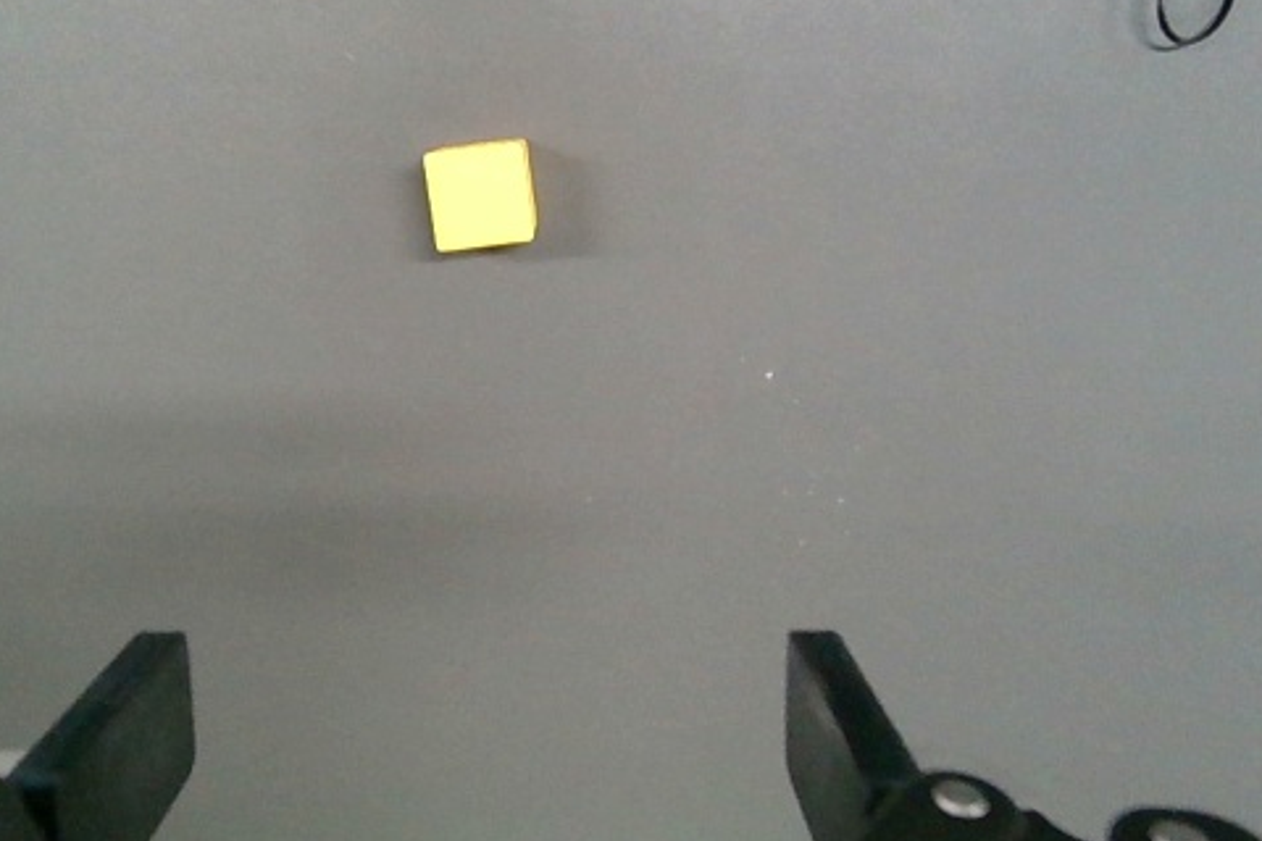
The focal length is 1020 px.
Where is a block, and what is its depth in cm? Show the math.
Position in the image: (479, 180)
Edges: (428, 202), (533, 188)
Size in the image = sqrt((533 - 428)^2 + (202 - 188)^2) = 106 px
Physical size: about 5.3 cm
Depth = focal length * physical size / size in the image = 1020 * 5.3 / 106 = 51.0 cm
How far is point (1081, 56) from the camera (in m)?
0.542
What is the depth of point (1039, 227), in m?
0.559
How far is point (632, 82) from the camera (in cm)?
55.0
